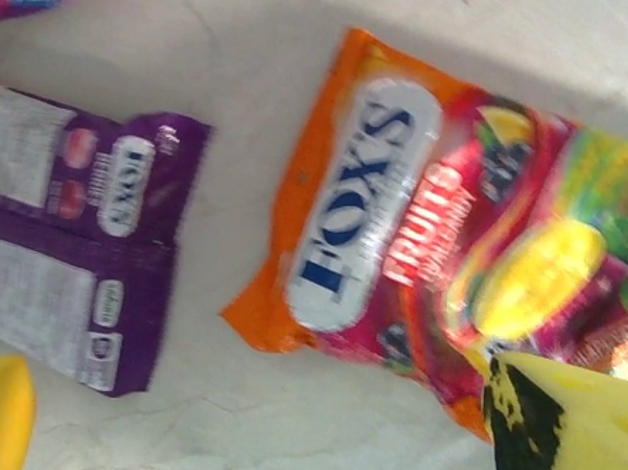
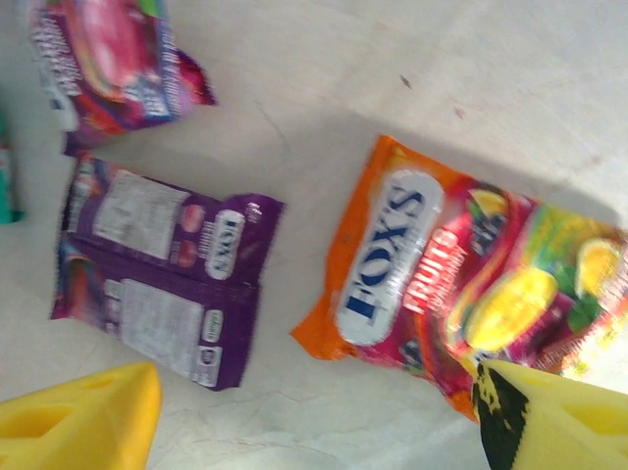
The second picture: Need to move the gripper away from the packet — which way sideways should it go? left
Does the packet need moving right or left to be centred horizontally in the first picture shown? left
